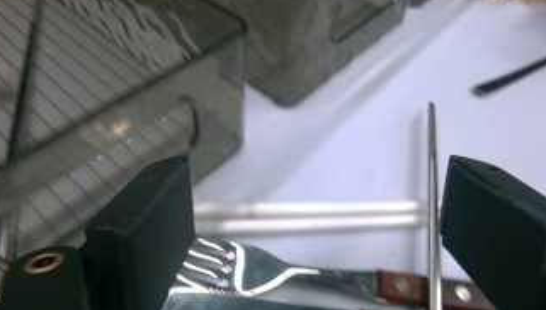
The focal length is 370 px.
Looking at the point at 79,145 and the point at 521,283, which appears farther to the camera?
the point at 79,145

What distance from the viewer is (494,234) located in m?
0.079

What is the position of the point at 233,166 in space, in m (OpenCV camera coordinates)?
(-0.021, 0.006, 0.204)

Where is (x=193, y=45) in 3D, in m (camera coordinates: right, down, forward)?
(-0.041, -0.056, 0.191)

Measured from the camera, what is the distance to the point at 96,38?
26.1 cm

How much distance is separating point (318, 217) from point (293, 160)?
0.123ft

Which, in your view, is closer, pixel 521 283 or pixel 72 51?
pixel 521 283

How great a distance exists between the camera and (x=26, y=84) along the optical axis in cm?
23.1

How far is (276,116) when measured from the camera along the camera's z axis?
0.228m

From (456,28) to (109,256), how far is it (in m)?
0.320

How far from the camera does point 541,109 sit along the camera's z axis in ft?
0.811

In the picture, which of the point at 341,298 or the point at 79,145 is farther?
the point at 341,298

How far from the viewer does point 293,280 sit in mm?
167

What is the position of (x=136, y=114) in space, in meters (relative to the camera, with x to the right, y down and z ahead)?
(-0.047, -0.014, 0.130)

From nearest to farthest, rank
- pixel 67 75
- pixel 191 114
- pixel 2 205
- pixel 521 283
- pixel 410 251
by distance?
pixel 521 283
pixel 2 205
pixel 191 114
pixel 410 251
pixel 67 75

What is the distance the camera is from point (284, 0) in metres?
0.177

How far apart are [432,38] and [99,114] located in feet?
0.860

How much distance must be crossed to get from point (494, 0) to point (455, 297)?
296 millimetres

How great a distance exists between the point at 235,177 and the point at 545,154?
0.627ft

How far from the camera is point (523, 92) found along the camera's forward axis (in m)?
0.257

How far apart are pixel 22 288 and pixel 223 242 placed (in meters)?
0.118

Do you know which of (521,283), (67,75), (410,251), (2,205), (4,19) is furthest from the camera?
(4,19)

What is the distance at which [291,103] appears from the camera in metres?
0.229
